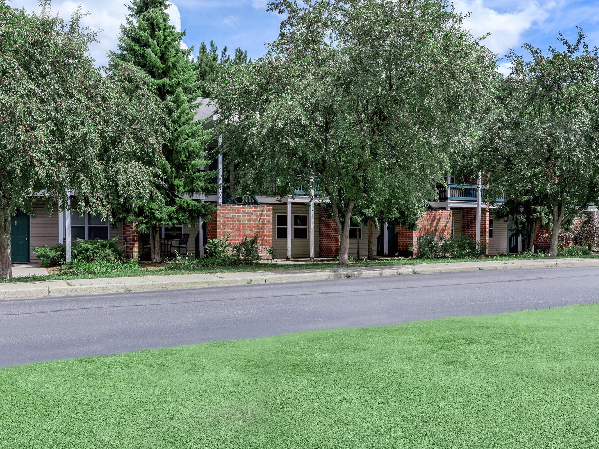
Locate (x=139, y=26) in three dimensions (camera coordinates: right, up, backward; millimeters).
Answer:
(-6101, 7536, -19862)

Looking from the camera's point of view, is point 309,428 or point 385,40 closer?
point 309,428

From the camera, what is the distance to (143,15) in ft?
63.6

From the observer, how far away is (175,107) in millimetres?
19036

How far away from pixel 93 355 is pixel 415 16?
50.1 feet

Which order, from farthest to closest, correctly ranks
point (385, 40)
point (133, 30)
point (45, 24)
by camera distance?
point (133, 30)
point (385, 40)
point (45, 24)

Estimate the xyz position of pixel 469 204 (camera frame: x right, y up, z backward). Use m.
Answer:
(10.03, 1.17, -31.25)

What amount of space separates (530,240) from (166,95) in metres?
23.8

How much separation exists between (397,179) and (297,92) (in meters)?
4.64

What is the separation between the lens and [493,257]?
26.9 m

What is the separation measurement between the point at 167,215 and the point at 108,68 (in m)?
6.05

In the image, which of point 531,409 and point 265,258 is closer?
point 531,409

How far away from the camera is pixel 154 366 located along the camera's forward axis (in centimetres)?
516

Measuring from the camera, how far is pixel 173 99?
19159 mm

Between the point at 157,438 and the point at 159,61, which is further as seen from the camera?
the point at 159,61

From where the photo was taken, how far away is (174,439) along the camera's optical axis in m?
3.39

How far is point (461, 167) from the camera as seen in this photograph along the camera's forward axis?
2842 cm

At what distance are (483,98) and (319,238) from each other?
42.9 ft

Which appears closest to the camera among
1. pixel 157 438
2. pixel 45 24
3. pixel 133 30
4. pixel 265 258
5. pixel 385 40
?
pixel 157 438

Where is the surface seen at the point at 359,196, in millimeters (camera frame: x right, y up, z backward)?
(2279, 1051, -20005)

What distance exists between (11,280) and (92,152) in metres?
4.25

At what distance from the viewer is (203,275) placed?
1533 centimetres

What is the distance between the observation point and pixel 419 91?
17.3 metres
